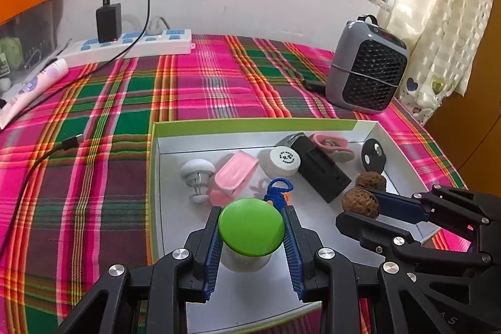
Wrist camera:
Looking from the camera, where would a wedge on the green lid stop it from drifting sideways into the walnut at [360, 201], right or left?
right
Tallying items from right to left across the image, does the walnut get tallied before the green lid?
yes
